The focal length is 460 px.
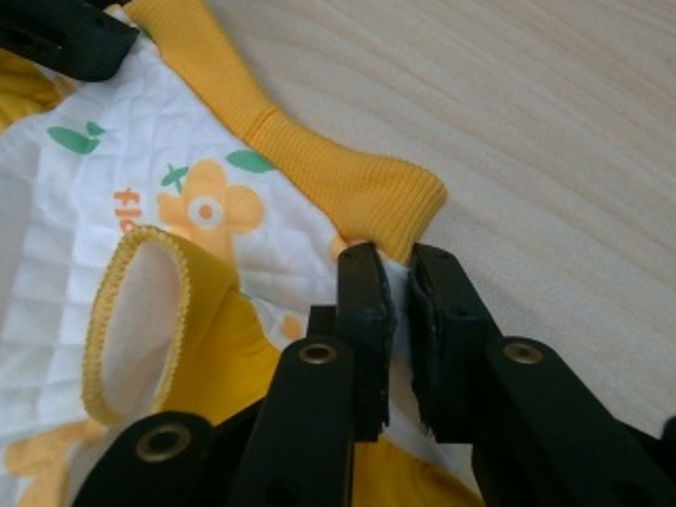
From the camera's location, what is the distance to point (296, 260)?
0.311 feet

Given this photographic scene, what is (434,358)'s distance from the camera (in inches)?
2.87

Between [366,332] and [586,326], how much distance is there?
0.08 metres

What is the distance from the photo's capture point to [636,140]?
134 millimetres

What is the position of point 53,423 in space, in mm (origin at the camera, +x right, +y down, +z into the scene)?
(-63, 38, 103)

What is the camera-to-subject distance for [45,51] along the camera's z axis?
13.1 centimetres

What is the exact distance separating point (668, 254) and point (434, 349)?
9.1 cm

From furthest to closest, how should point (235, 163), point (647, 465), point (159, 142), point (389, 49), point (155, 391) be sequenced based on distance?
point (389, 49) > point (159, 142) > point (235, 163) > point (155, 391) > point (647, 465)

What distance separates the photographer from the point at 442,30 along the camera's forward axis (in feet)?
0.51

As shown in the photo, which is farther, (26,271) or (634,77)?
(634,77)

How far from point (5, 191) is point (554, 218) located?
0.15 meters

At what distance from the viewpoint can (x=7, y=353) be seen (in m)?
0.11

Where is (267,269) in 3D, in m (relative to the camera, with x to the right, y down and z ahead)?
(-0.015, 0.003, 0.096)

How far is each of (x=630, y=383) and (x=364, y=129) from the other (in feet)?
0.33

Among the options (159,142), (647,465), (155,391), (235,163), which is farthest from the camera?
(159,142)

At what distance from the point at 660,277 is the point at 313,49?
5.00 inches

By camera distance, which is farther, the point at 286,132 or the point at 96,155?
the point at 96,155

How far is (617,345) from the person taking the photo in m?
0.12

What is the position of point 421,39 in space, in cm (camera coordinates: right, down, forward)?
(2.8, -7.3, 15.4)

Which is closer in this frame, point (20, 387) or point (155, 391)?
point (155, 391)

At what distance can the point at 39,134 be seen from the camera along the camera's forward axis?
127 millimetres

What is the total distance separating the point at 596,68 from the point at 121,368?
158mm

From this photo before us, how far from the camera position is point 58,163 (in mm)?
127
